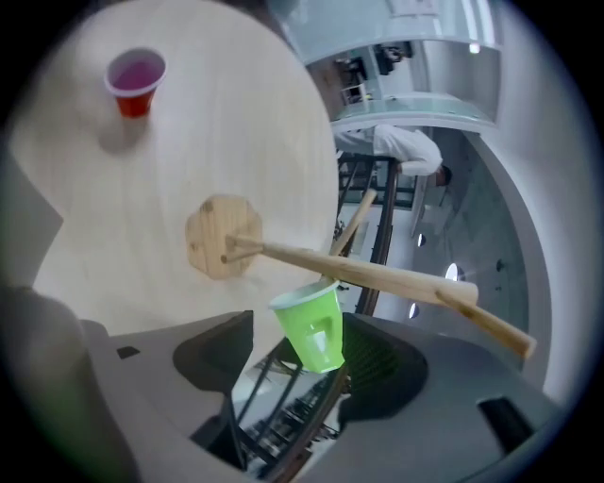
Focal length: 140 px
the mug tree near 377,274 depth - 10.2 centimetres.
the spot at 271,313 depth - 38.8 centimetres.
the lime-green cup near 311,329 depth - 9.8 centimetres.
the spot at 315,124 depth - 39.5 centimetres.
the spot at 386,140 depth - 97.1 centimetres.
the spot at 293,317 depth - 9.8 centimetres.
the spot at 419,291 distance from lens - 8.2 centimetres.
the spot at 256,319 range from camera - 34.3 centimetres.
